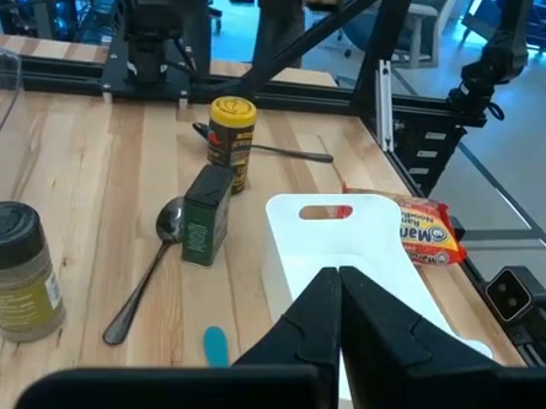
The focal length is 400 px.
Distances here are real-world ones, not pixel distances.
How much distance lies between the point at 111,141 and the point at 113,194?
0.351ft

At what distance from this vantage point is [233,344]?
1.119ft

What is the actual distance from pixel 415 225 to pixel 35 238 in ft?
1.151

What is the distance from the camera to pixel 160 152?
1.749 ft

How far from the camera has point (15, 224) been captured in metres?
0.268

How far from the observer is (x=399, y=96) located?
0.755m

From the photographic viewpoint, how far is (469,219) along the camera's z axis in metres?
1.958

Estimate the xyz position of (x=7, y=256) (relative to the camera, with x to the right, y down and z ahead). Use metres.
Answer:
(-0.165, 0.032, 0.261)

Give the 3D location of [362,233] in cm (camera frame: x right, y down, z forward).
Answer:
(9.5, 3.1, 41.3)

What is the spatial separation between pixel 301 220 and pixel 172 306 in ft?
0.467

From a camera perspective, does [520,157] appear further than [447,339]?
Yes

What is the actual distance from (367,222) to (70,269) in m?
0.284

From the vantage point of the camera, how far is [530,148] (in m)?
2.690

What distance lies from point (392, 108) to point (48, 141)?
55.0 cm

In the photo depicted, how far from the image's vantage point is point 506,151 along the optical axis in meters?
2.572

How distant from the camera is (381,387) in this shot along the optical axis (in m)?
0.066

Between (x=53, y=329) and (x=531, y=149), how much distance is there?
313.4 cm

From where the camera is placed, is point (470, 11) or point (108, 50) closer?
point (108, 50)

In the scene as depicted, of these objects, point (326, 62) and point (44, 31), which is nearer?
point (44, 31)

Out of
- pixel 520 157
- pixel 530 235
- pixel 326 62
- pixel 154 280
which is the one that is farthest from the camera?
pixel 326 62

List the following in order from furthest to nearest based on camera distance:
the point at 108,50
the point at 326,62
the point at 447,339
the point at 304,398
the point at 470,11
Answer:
the point at 470,11, the point at 326,62, the point at 108,50, the point at 447,339, the point at 304,398

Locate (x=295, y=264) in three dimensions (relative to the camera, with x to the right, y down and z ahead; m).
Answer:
(0.025, 0.063, 0.416)

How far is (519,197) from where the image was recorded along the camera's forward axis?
2.156 metres
